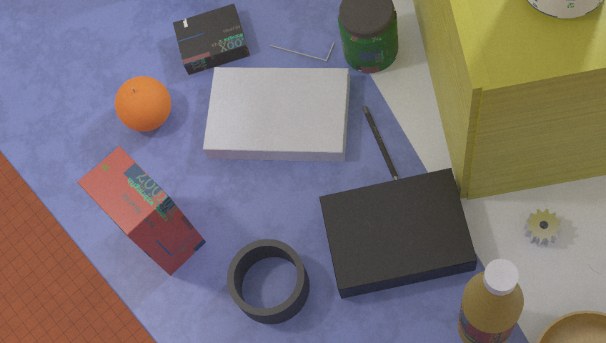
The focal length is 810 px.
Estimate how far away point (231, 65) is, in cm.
112.5
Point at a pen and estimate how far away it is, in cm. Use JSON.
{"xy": [380, 143], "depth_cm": 104.2}
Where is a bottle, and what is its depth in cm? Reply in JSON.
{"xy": [491, 304], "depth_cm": 77.6}
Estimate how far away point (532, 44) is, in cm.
75.3
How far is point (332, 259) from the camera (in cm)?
95.5
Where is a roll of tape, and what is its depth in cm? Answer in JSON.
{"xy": [255, 256], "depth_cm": 99.1}
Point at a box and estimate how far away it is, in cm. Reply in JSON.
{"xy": [397, 233], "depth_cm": 95.6}
